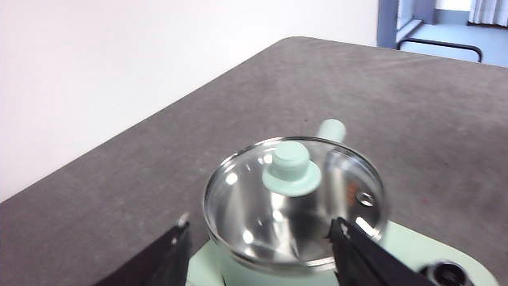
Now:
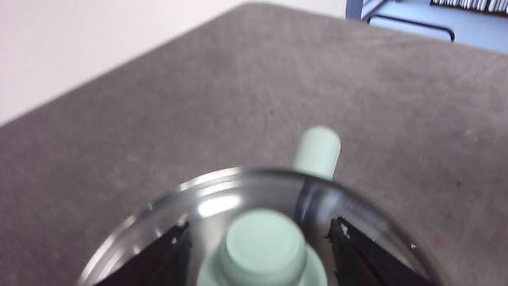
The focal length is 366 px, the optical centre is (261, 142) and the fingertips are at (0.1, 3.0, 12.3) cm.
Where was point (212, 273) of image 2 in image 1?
[268, 171]
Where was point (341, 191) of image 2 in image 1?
[336, 145]
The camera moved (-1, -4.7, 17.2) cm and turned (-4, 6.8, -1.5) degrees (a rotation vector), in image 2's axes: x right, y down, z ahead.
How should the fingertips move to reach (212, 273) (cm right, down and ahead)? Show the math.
In image 1: (268, 171)
Lens distortion: small
With the camera's turn undone = (268, 171) rotated by (4, -6.8, 1.5) degrees = (224, 145)
Parallax in y = 145 - 273 = -128 px
Pixels from centre = 145 - 142 = 3 px
Depth = (focal length * move down - pixels from centre * move ahead) / parallax = (366 * (-4.7) - 3 * 17.2) / (-128) = (-1720.2 - 51.6) / (-128) = -1771.8 / (-128) = 13.8 cm
Right of the camera = (x - centre x) * depth / focal length = (212 - 261) * 13.8 / 366 = -1.8 cm
Down from the camera = (y - centre y) * depth / focal length = (273 - 142) * 13.8 / 366 = 4.9 cm
Offset = (right, down, depth) - fingertips = (-1.8, 4.9, 13.8) - (0.1, 3.0, 12.3) = (-1.9, 1.9, 1.5) cm
If I closed now, would that point be between the fingertips? no
